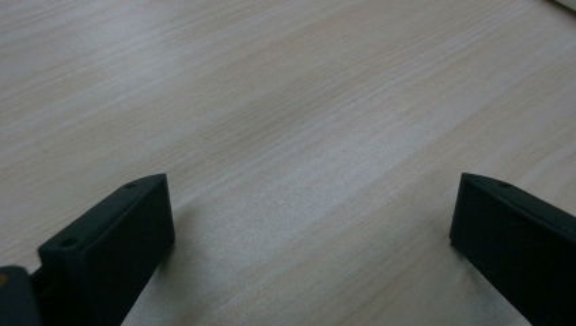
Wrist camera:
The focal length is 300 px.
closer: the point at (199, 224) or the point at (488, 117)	point at (199, 224)
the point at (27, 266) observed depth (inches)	3.6
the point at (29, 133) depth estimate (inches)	4.6
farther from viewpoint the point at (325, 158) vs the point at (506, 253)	point at (325, 158)
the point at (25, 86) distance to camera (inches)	5.0
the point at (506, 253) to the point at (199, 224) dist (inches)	3.5
